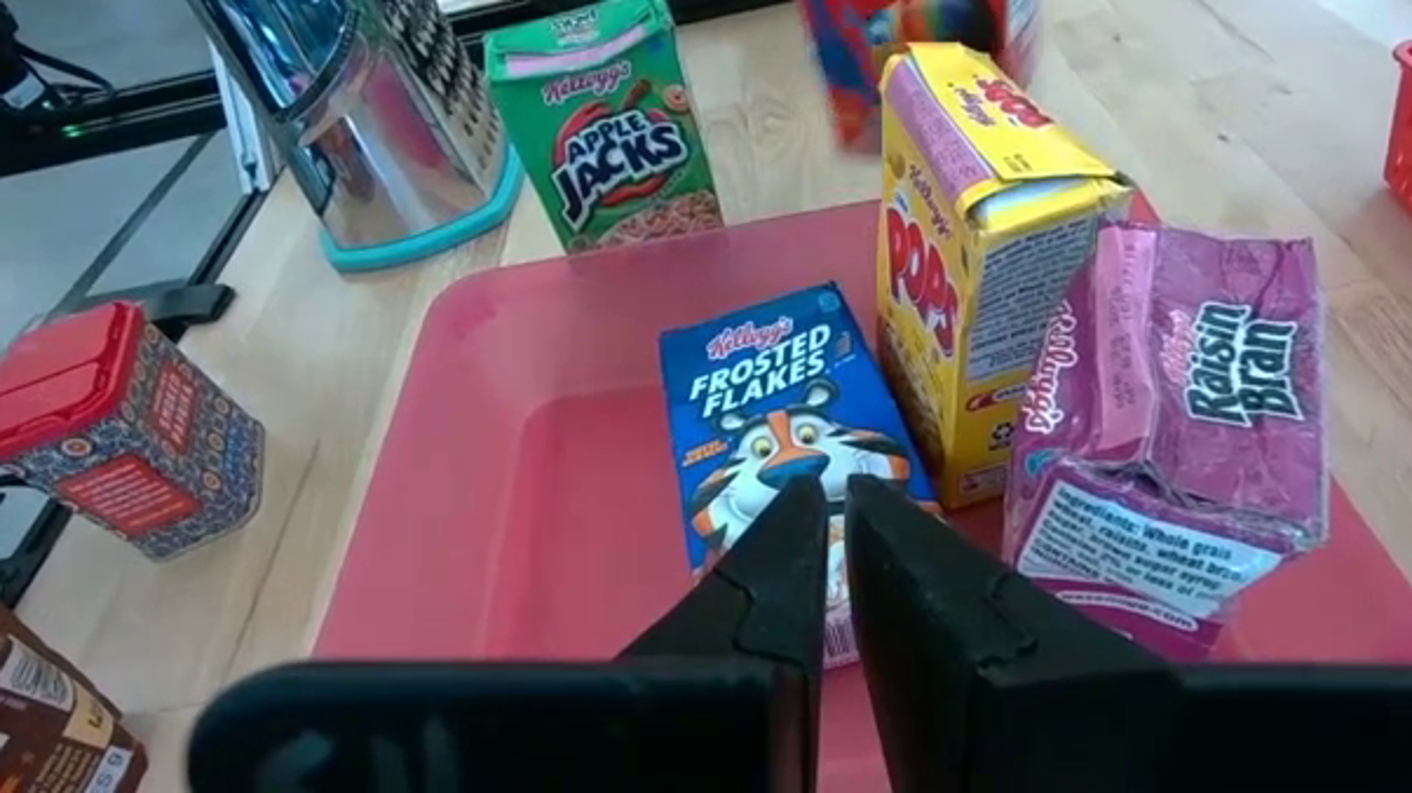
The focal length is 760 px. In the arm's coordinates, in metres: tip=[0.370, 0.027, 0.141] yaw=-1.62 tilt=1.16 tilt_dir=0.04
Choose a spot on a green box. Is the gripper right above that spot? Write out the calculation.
Green box: pixel (606, 113)
Where the gripper would land: below the picture
Error right in the picture ≈ -0.077 m
Error up in the picture ≈ 0.219 m
Picture right, in the arm's axes = (cos(yaw), sin(yaw)) = (cos(-1.62), sin(-1.62)) = (-0.049, -0.999)
Picture up, in the arm's axes = (-sin(yaw), cos(yaw)) = (0.999, -0.049)
Move = error right × picture right + error up × picture up = -0.077 × (-0.049, -0.999) + 0.219 × (0.999, -0.049) = (0.223, 0.066) m
Goal = tip + move = (0.370, 0.027) + (0.223, 0.066) = (0.593, 0.093) m
Distance to move = √(0.223² + 0.066²) = 0.233 m
Lined up (within 0.02 m)? 0.233 ≥ 0.02, so no
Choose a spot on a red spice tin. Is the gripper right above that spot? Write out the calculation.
Red spice tin: pixel (120, 430)
Where the gripper would land: below the picture
Error right in the picture ≈ -0.252 m
Error up in the picture ≈ 0.111 m
Picture right, in the arm's axes = (cos(yaw), sin(yaw)) = (cos(-1.62), sin(-1.62)) = (-0.049, -0.999)
Picture up, in the arm's axes = (-sin(yaw), cos(yaw)) = (0.999, -0.049)
Move = error right × picture right + error up × picture up = -0.252 × (-0.049, -0.999) + 0.111 × (0.999, -0.049) = (0.123, 0.246) m
Goal = tip + move = (0.370, 0.027) + (0.123, 0.246) = (0.493, 0.273) m
Distance to move = √(0.123² + 0.246²) = 0.275 m
Lined up (within 0.02 m)? 0.275 ≥ 0.02, so no
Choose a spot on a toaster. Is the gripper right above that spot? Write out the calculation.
Toaster: pixel (353, 90)
Where the gripper would land: below the picture
Error right in the picture ≈ -0.217 m
Error up in the picture ≈ 0.295 m
Picture right, in the arm's axes = (cos(yaw), sin(yaw)) = (cos(-1.62), sin(-1.62)) = (-0.049, -0.999)
Picture up, in the arm's axes = (-sin(yaw), cos(yaw)) = (0.999, -0.049)
Move = error right × picture right + error up × picture up = -0.217 × (-0.049, -0.999) + 0.295 × (0.999, -0.049) = (0.305, 0.202) m
Goal = tip + move = (0.370, 0.027) + (0.305, 0.202) = (0.675, 0.229) m
Distance to move = √(0.305² + 0.202²) = 0.366 m
Lined up (within 0.02 m)? 0.366 ≥ 0.02, so no
